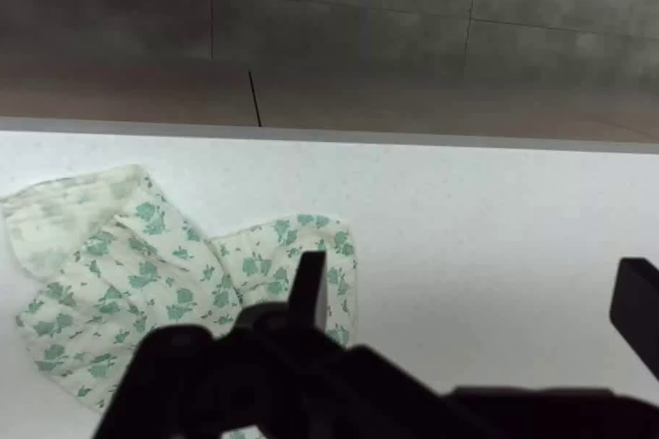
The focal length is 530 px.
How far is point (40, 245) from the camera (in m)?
0.392
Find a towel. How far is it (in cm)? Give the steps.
Pixel: (130, 285)
Endpoints: (25, 305), (352, 240)
Apparent size = √((352 - 25)² + (305 - 240)²) = 333 px
Physical size ≈ 25.4 cm
Distance from the camera = focal length · physical size / apparent size = 530 · 25.4 / 333 = 40.4 cm
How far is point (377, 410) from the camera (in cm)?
8.3
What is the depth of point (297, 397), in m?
0.100
